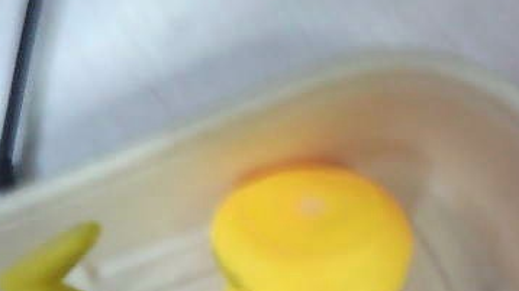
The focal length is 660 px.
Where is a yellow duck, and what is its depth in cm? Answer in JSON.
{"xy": [309, 239], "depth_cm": 15.3}
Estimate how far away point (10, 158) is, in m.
0.212
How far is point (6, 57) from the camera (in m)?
0.219
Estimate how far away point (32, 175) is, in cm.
21.1
